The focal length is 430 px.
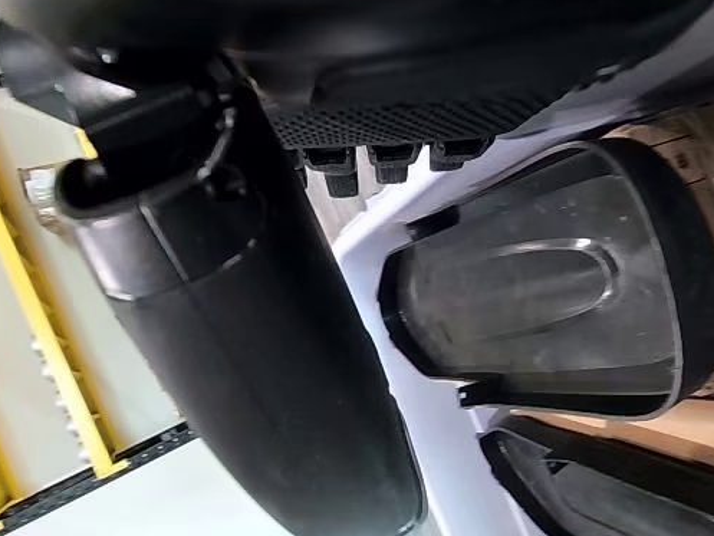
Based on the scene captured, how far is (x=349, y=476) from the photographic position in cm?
8.3

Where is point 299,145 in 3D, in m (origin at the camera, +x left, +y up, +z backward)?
(0.014, 0.030, -0.108)

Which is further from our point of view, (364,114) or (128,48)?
(364,114)

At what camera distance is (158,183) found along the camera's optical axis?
61mm

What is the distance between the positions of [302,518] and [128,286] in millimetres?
60

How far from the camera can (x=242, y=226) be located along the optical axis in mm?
62

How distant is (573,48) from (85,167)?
68 mm

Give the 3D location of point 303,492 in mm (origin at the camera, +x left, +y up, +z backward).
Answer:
(11, -44, -83)

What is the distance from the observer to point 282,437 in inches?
2.99

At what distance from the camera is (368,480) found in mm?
85

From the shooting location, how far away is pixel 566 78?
6.5 cm

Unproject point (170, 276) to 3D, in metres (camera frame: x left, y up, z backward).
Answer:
(0.026, -0.001, -0.061)

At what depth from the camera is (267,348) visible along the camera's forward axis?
0.223 feet

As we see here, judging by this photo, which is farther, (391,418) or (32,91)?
(391,418)

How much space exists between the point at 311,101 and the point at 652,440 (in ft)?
1.355

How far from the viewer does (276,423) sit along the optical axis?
74 mm

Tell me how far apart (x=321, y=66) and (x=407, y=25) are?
0.041 ft

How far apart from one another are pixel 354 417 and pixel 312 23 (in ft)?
0.205

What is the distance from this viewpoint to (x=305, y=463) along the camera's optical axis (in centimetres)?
7.9

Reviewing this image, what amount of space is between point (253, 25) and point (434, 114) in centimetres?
4.0

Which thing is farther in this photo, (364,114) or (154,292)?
(364,114)
